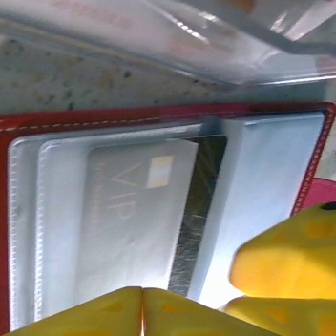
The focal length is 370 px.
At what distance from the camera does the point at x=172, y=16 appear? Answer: Around 10.7 cm
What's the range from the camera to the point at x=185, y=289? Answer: Around 15.8 cm
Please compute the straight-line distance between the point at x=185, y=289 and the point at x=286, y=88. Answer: Around 9.3 cm
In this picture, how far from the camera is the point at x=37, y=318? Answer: Around 11.4 cm
